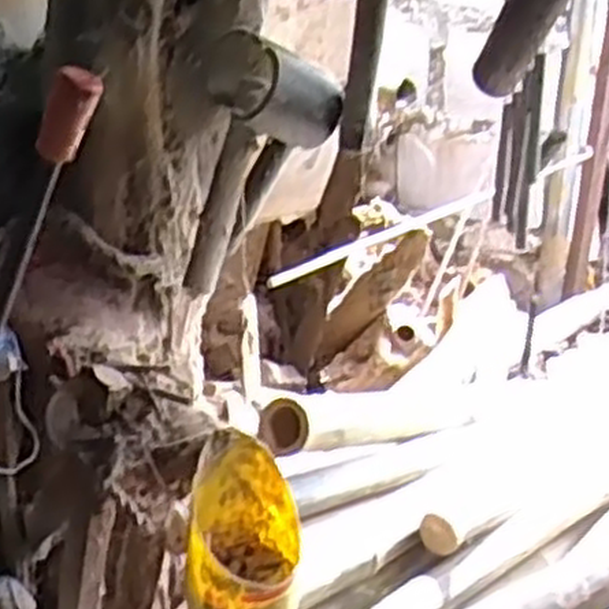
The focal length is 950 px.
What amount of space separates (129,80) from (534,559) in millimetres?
688

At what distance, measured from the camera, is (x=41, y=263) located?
0.881m

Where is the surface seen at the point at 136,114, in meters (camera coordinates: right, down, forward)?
(-0.149, -0.169, 0.841)

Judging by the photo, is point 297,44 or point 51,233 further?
point 297,44

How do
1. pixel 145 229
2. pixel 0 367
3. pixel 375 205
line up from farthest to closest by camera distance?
pixel 375 205 → pixel 145 229 → pixel 0 367

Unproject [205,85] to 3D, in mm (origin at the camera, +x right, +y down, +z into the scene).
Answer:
(-90, -199, 860)

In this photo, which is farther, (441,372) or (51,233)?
(441,372)

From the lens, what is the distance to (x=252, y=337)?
3.012 ft

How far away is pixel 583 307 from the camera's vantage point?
2.428 m

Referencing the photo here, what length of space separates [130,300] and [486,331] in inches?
36.64

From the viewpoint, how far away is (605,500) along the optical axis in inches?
46.95

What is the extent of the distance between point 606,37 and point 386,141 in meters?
0.586

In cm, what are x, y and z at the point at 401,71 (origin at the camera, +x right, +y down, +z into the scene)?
(23.1, -55.4, 223.2)

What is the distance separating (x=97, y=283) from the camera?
897 mm

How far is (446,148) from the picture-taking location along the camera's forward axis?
2.275 metres

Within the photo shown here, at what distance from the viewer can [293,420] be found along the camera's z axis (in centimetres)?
98.5

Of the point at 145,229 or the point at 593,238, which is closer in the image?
the point at 145,229

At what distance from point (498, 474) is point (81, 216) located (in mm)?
634

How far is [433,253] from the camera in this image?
85.94 inches

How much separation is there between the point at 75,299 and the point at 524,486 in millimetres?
612

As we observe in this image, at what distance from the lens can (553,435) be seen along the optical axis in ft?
4.358

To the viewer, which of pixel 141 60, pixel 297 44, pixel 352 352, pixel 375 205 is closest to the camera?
pixel 141 60

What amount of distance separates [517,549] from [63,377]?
22.18 inches
